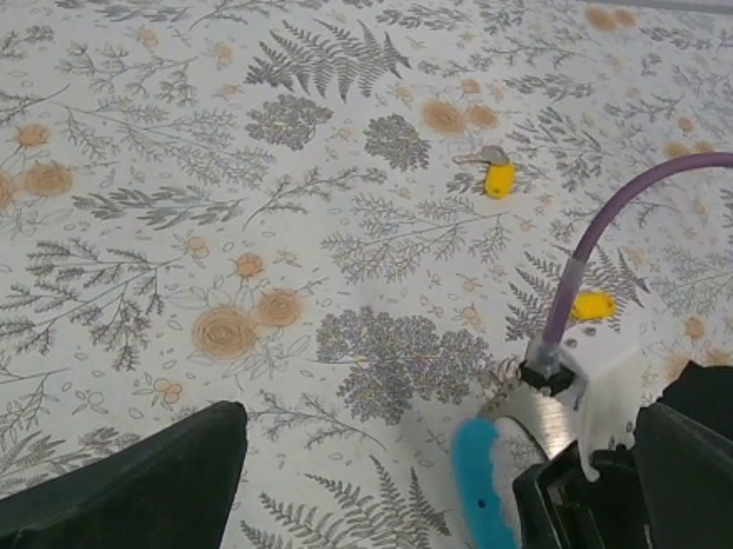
Input: Estimate depth: the yellow key @ <500, 176>. (Unit: mm)
Output: 565 millimeters
Input: Relative to my fingertips, how far to the side is the yellow key @ <500, 176> (mm)?
Output: Right: 45 millimeters
